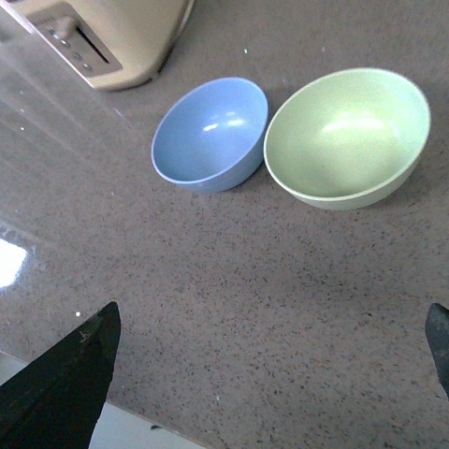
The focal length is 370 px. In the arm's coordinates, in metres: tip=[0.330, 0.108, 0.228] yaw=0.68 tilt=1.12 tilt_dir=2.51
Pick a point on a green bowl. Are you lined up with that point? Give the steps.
Green bowl: pixel (344, 140)
Where the gripper would land if lowered straight down: (377, 396)
Offset right in the image ≈ 0.010 m, after correcting for the viewing angle (in raw pixels, the point is left of the landing spot)
Offset up in the image ≈ 0.225 m
Image right, in the arm's axes = (cos(yaw), sin(yaw)) = (cos(0.68), sin(0.68)) = (0.778, 0.629)
Image up, in the arm's axes = (-sin(yaw), cos(yaw)) = (-0.629, 0.778)
Move = offset right × image right + offset up × image up = 0.010 × (0.778, 0.629) + 0.225 × (-0.629, 0.778) = (-0.134, 0.181) m
New position = tip + move = (0.330, 0.108) + (-0.134, 0.181) = (0.196, 0.289) m
Length of the move = √((-0.134)² + 0.181²) = 0.225 m
Lined up (within 0.02 m)? 0.225 ≥ 0.02, so no
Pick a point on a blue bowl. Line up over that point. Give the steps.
Blue bowl: pixel (208, 140)
Where the gripper would land if lowered straight down: (377, 396)
Offset right in the image ≈ -0.138 m
Offset up in the image ≈ 0.276 m
Image right, in the arm's axes = (cos(yaw), sin(yaw)) = (cos(0.68), sin(0.68)) = (0.778, 0.629)
Image up, in the arm's axes = (-sin(yaw), cos(yaw)) = (-0.629, 0.778)
Move = offset right × image right + offset up × image up = -0.138 × (0.778, 0.629) + 0.276 × (-0.629, 0.778) = (-0.281, 0.128) m
New position = tip + move = (0.330, 0.108) + (-0.281, 0.128) = (0.049, 0.236) m
Length of the move = √((-0.281)² + 0.128²) = 0.309 m
Lined up to begin with (within 0.02 m)? 0.309 ≥ 0.02, so no
